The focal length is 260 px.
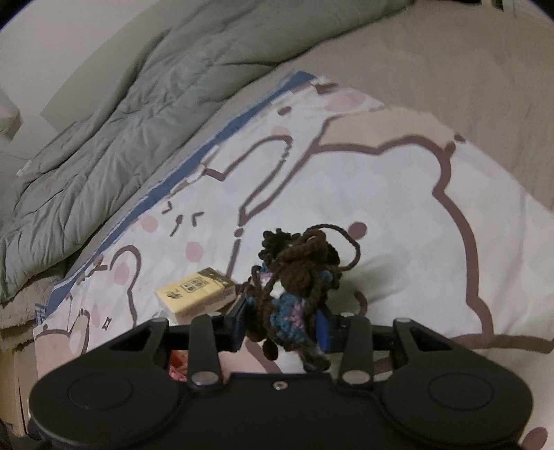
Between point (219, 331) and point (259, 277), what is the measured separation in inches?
1.87

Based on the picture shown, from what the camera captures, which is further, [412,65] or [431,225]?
[412,65]

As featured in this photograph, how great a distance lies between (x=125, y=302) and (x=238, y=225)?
0.749ft

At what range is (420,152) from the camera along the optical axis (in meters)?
0.240

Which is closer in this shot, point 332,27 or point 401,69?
point 401,69

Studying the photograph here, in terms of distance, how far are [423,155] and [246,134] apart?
0.278 meters

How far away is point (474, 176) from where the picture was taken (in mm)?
196

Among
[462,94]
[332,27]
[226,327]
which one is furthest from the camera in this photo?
[332,27]

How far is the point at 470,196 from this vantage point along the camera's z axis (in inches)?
7.65

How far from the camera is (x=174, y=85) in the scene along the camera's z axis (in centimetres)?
51.2

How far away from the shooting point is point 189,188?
0.406 meters

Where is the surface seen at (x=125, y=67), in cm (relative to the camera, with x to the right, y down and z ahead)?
(-59.8, -65.9, 68.3)

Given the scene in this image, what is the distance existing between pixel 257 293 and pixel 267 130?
0.319 meters

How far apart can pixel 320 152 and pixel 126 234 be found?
1.217 feet

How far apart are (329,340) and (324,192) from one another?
0.208m

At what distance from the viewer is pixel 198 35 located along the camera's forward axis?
59.4 cm

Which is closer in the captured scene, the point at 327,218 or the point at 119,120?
the point at 327,218

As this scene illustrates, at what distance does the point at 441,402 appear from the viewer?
0.135 ft

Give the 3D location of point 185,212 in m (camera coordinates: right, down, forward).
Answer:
(-0.151, -0.044, 0.384)

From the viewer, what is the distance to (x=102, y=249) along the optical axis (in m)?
0.470

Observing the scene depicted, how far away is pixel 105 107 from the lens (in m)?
0.654

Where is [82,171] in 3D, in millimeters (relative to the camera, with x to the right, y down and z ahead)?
(-562, -195, 549)

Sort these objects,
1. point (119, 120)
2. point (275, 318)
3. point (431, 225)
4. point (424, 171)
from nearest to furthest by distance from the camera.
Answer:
point (275, 318) → point (431, 225) → point (424, 171) → point (119, 120)
